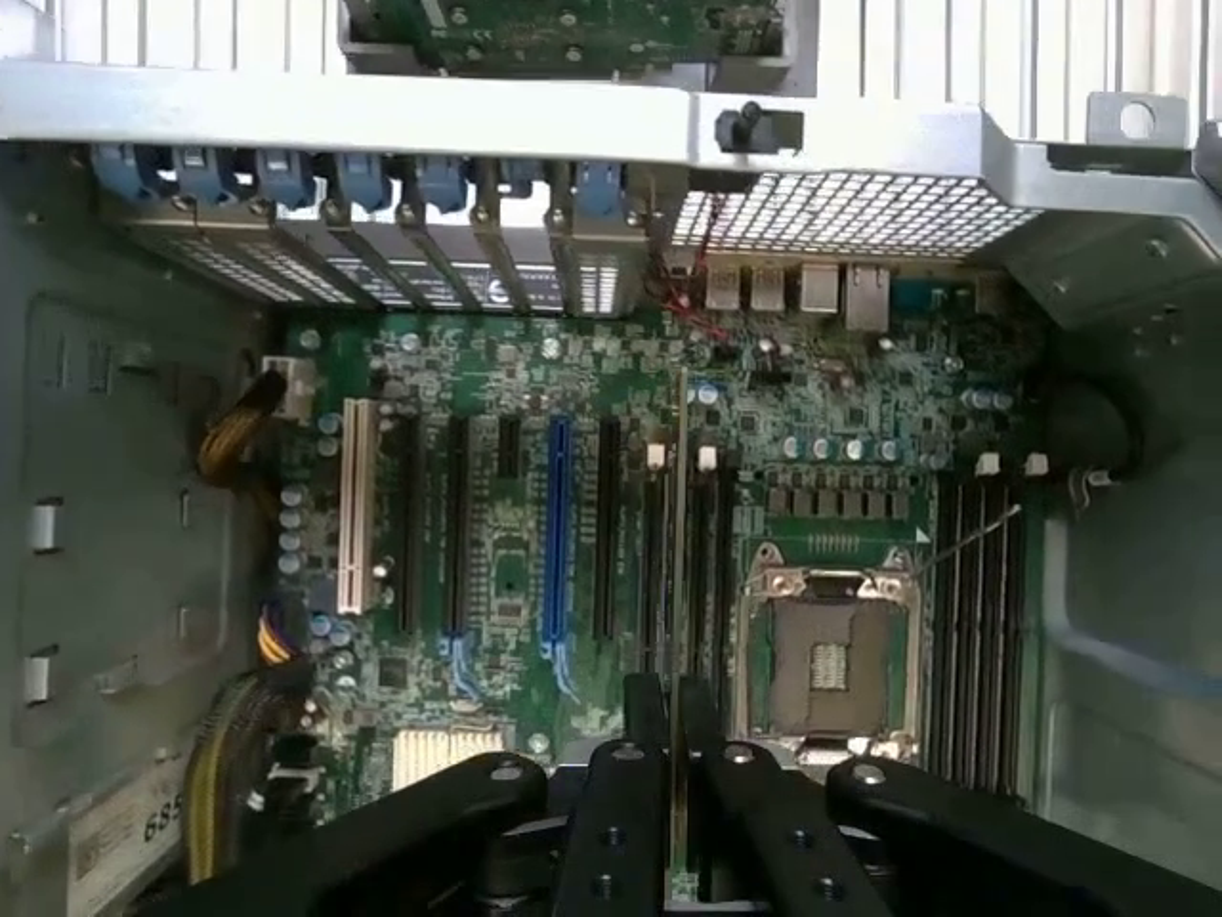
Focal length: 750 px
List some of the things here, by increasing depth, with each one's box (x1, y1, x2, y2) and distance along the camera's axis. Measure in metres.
black yellow cable bundle: [183, 661, 309, 885]; 0.235 m
black yellow cable bundle: [197, 371, 286, 516]; 0.244 m
green circuit board: [372, 0, 783, 75]; 0.290 m
green circuit board: [279, 279, 1039, 814]; 0.317 m

